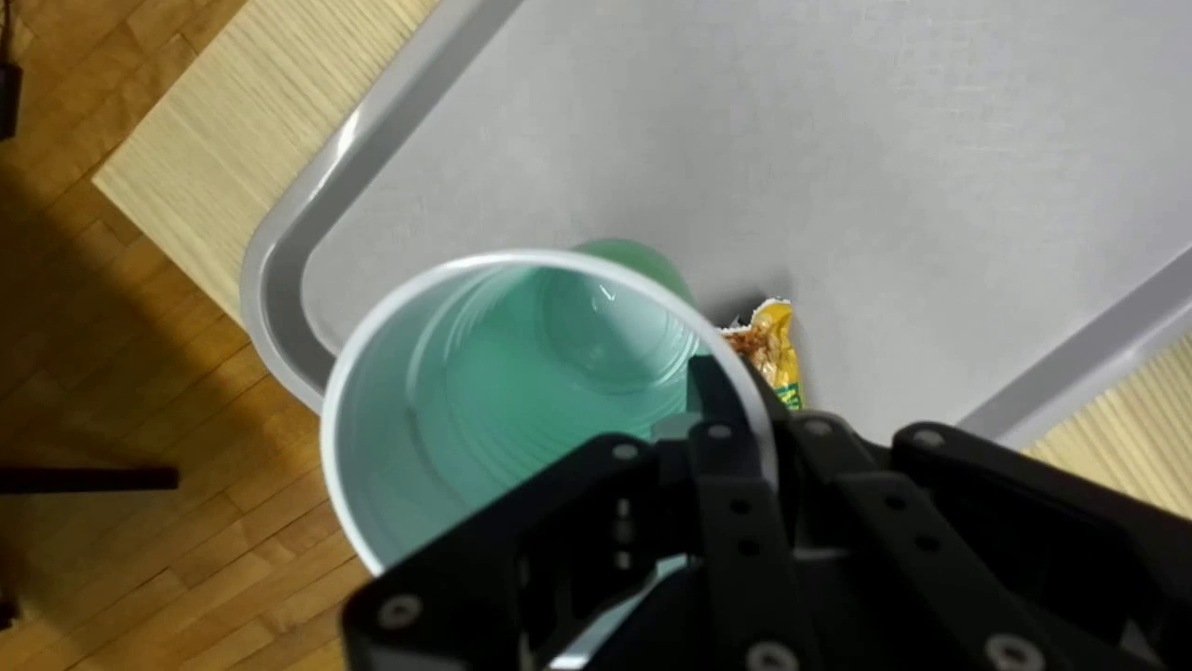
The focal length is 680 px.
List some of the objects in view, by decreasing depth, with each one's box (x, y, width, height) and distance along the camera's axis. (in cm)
yellow snack wrapper: [721, 299, 84, 111]; 28.6 cm
gray tray: [242, 0, 950, 445]; 28.5 cm

